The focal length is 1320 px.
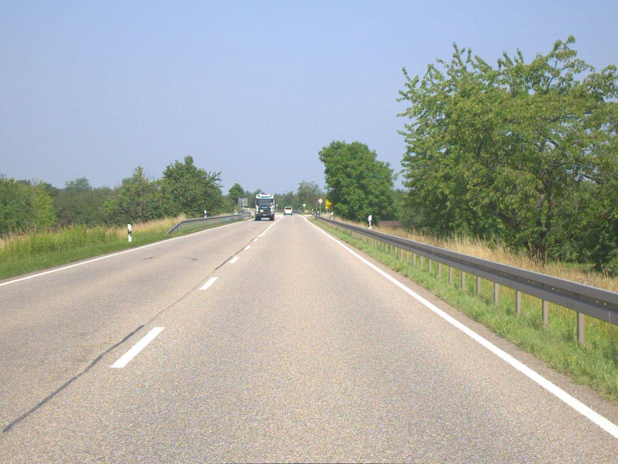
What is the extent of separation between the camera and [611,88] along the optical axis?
42118mm

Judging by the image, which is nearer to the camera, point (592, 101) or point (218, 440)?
point (218, 440)

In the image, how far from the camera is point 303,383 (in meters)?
11.7

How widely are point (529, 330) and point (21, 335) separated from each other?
20.2ft

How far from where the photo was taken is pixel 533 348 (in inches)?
575

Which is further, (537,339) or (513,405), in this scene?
(537,339)

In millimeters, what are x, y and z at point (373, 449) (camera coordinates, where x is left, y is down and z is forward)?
(-414, 1387, 8493)

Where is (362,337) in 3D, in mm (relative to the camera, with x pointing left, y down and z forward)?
(-639, 1258, 15841)

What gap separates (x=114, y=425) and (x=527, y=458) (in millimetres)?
2958

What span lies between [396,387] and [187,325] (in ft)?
20.0

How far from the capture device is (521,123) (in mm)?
39241

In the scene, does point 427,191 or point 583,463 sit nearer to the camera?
point 583,463

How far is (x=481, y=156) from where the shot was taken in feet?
156

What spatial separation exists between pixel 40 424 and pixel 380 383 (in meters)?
3.53

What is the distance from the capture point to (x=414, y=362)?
13.4 m

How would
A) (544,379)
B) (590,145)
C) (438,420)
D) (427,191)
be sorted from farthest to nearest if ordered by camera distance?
(427,191) > (590,145) > (544,379) > (438,420)

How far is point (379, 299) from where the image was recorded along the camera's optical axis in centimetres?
2265

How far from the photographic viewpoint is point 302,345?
14925 mm

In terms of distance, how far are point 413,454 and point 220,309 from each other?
1140cm

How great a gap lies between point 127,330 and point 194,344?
5.94 ft

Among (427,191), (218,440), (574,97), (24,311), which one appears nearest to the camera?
(218,440)

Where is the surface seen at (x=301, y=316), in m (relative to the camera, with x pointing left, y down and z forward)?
(0.11, 1.20, 18.80)

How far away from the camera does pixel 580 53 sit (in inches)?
1662
